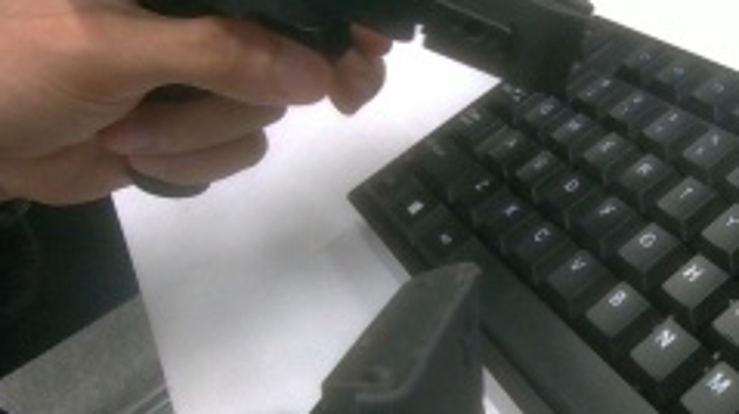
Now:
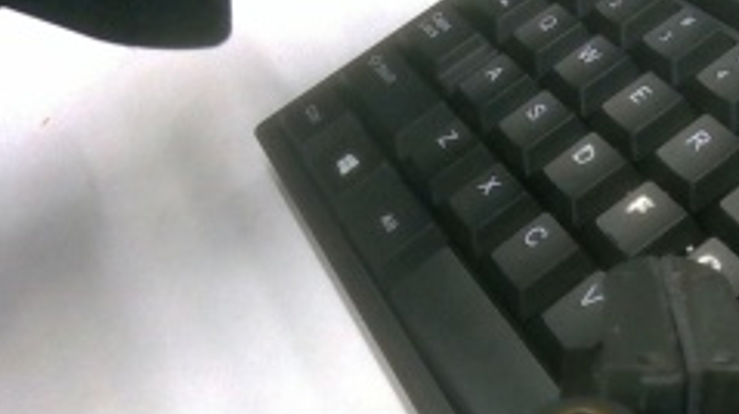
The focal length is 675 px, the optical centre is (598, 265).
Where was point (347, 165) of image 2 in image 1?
[415, 208]
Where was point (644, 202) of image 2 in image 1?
[610, 208]
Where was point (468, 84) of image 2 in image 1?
[494, 151]
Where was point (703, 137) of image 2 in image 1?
[647, 167]
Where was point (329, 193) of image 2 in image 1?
[403, 227]
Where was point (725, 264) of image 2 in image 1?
[657, 237]
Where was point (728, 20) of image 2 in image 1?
[663, 96]
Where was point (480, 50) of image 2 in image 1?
[502, 130]
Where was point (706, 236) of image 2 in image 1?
[648, 222]
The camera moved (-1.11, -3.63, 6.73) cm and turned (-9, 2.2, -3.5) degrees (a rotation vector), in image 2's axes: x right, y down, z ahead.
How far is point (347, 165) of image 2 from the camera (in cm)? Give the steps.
Match in image 1: (415, 208)
Lens distortion: small
Corrected for the turn = (415, 208) rotated by (9, -2.2, 3.5) degrees = (389, 85)
Shift in y = 85 - 165 = -80 px
Pixels from centre = 85 - 265 = -180 px
Depth = (focal length * move down - pixels from centre * move ahead) / shift = (675 * (-3.63) - (-180) * 6.73) / (-80) = (-2450.25 - (-1211.4)) / (-80) = -1238.85 / (-80) = 15.5 cm
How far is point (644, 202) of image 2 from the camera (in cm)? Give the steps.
Match in image 1: (610, 208)
Lens distortion: small
Corrected for the turn = (610, 208) rotated by (9, -2.2, 3.5) degrees = (591, 99)
Shift in y = 99 - 202 = -103 px
Pixels from centre = 99 - 265 = -166 px
Depth = (focal length * move down - pixels from centre * move ahead) / shift = (675 * (-3.63) - (-166) * 6.73) / (-103) = (-2450.25 - (-1117.18)) / (-103) = -1333.07 / (-103) = 12.9 cm
